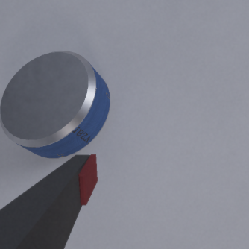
Prompt: Estimate how far the can sits to the left or right of the gripper tips.
[1] 9.0 cm right [2] 9.0 cm left
Response: 2

Prompt: How far in front of the end effector tip, along its axis, is the can?
[1] 6.8 cm [2] 12.7 cm [3] 3.6 cm
Response: 2

